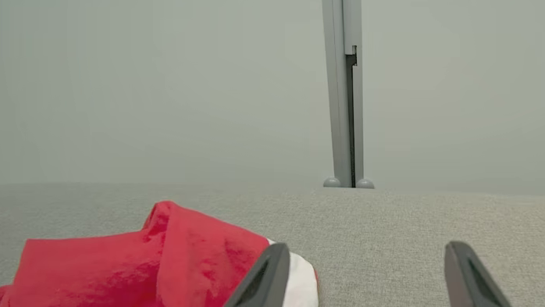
Prompt: Is the spot at <430, 286> located more distant from the camera compared to the spot at <504, 87>?
(1) Yes (2) No
Response: 2

Prompt: Of the spot at <418, 61> and the spot at <221, 161>, which sits deeper in the scene?
(1) the spot at <221, 161> (2) the spot at <418, 61>
Response: 1

Prompt: Any idea how far the spot at <388, 63> is from the spot at <418, 61>?
(1) 5.6 centimeters (2) 10.4 centimeters
Response: 1

Prompt: I wonder if the spot at <294, 198> is further away from the camera than the spot at <386, 48>.
(1) Yes (2) No
Response: 2

